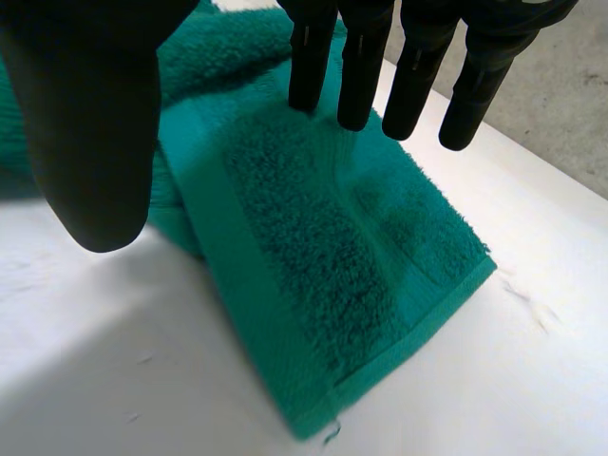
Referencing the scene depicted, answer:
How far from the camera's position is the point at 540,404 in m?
0.17

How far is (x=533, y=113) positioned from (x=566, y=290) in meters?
0.35

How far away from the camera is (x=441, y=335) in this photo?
174 mm

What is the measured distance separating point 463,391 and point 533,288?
0.348 ft

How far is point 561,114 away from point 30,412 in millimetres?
598

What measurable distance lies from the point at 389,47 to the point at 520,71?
0.589ft

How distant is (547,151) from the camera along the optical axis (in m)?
0.51

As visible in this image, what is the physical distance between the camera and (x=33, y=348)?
0.411 ft

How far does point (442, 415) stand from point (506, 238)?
15.8 cm

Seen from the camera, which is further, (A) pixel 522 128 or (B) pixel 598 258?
(A) pixel 522 128

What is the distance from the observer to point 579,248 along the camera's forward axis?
0.31m

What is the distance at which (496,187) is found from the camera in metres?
0.34

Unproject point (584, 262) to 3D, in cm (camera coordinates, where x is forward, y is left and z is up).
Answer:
(29.2, -22.4, -3.0)

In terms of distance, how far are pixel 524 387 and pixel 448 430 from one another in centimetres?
5.0

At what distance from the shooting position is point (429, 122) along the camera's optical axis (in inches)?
16.11

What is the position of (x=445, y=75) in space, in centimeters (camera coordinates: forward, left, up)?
(53.2, -20.7, 21.4)

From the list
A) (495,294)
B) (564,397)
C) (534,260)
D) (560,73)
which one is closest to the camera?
(564,397)

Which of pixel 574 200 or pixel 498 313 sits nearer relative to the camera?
pixel 498 313

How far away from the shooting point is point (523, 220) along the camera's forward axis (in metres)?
0.30

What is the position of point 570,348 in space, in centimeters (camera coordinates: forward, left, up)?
(20.0, -14.6, -6.7)

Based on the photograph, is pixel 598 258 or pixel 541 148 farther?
pixel 541 148

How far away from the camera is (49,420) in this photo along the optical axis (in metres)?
0.12

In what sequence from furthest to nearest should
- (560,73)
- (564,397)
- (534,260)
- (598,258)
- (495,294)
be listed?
(560,73)
(598,258)
(534,260)
(495,294)
(564,397)
